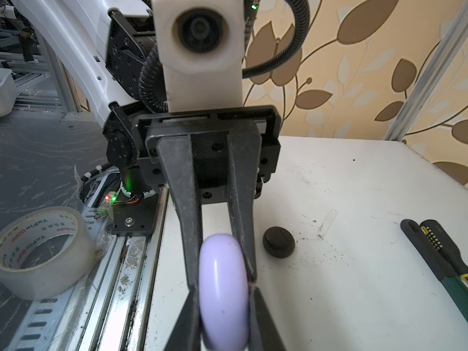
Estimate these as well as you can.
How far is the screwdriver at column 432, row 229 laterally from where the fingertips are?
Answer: right 356 mm
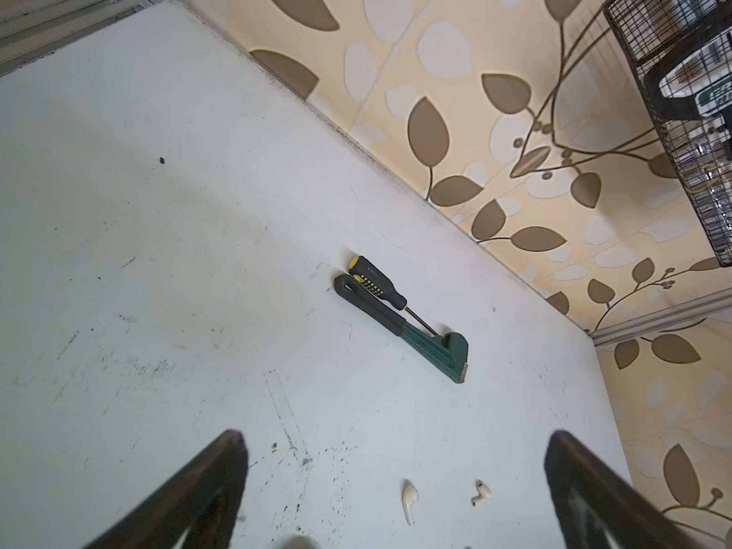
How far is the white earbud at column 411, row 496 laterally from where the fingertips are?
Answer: right 15 mm
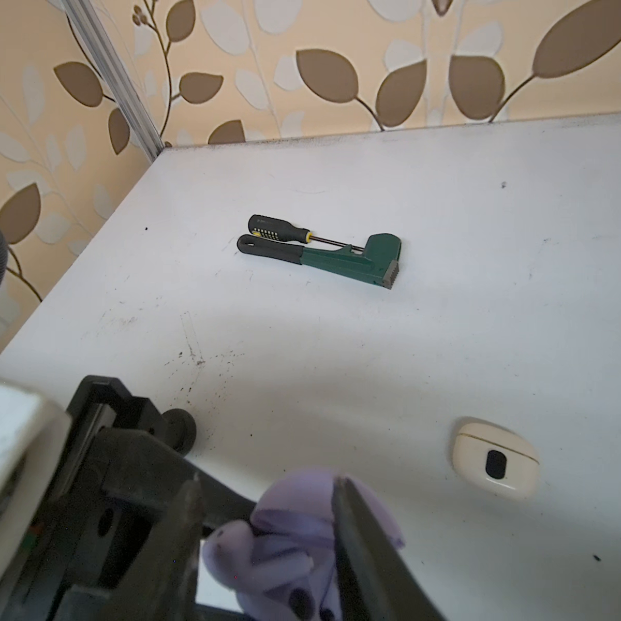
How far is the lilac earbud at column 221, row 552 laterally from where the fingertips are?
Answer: left 14 mm
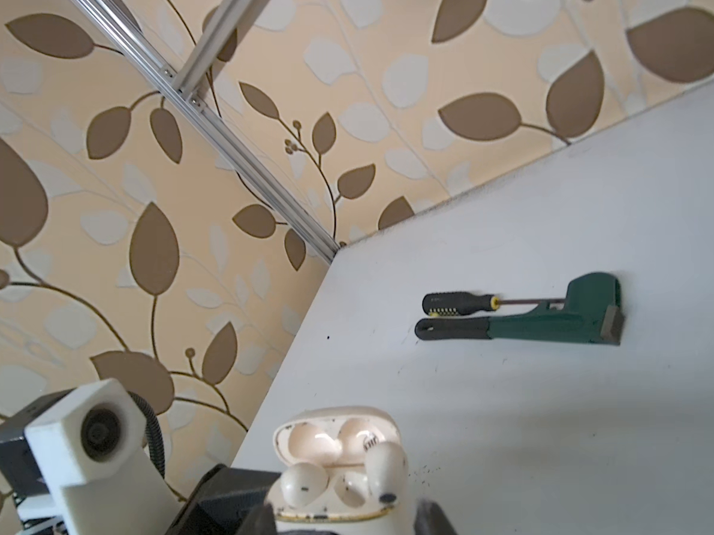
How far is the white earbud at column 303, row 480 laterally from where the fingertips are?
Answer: left 14 mm
